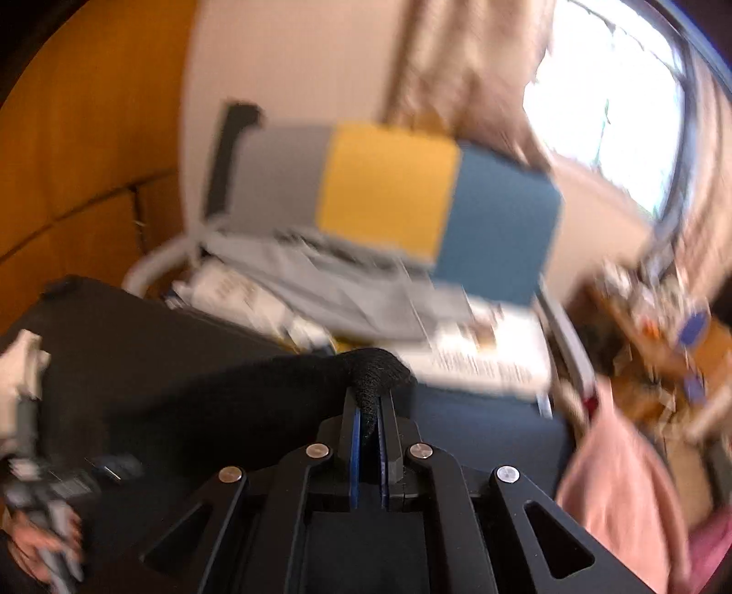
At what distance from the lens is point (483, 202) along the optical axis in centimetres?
72.8

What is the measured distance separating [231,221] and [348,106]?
1.976 ft

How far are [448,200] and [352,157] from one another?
1.015 ft

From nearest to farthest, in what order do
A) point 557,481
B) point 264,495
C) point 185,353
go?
point 264,495, point 557,481, point 185,353

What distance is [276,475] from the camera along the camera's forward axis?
0.07 meters

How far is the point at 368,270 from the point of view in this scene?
757 mm

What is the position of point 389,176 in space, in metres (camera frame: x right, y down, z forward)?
(0.071, -0.411, 0.745)

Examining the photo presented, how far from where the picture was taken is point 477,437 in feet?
1.15

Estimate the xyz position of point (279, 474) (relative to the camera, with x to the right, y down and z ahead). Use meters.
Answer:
(-0.023, 0.042, 0.064)

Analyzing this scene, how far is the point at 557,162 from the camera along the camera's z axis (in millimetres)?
780

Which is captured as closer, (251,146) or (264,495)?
(264,495)

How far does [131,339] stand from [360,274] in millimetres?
569

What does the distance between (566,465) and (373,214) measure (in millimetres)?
777

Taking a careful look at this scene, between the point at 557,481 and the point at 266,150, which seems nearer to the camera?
the point at 557,481

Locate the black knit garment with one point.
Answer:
(256,402)

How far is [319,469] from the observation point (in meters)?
0.07

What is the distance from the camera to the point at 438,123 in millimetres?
715

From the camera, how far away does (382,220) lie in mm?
794
